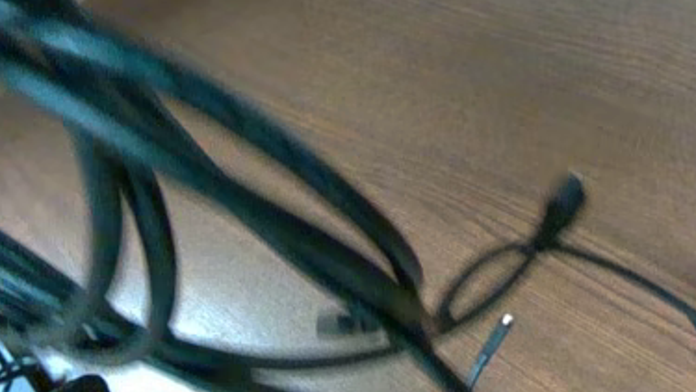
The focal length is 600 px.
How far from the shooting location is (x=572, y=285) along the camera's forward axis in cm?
39.9

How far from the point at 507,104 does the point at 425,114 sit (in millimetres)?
74

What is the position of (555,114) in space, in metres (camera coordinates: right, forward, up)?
(0.166, 0.465, 0.065)

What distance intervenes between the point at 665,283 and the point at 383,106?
291mm

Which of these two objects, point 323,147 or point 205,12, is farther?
point 205,12

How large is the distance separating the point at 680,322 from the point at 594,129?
158 mm

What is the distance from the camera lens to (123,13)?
2.869ft

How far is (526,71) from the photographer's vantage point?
0.499 metres

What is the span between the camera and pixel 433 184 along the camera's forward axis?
49.3cm

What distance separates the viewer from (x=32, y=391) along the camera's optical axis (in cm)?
57.1

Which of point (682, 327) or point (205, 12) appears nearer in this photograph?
point (682, 327)

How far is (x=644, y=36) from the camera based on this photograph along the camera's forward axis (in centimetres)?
45.7

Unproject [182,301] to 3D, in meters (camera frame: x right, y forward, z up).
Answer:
(-0.148, 0.569, -0.097)

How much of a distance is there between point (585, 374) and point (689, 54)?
0.833 ft

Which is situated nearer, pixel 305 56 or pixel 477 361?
pixel 477 361

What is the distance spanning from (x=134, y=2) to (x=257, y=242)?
49.6 cm

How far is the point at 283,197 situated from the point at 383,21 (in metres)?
0.209

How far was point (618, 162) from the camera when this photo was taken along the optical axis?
42.1cm

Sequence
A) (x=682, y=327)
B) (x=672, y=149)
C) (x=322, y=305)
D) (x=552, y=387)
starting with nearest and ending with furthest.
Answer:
(x=682, y=327), (x=552, y=387), (x=672, y=149), (x=322, y=305)

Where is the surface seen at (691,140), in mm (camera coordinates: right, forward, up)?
(244, 403, 39)

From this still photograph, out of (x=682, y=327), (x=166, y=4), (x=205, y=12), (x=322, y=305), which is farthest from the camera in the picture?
(x=166, y=4)

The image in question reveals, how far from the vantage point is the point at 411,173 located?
0.509 meters

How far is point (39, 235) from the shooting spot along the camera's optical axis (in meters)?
0.725
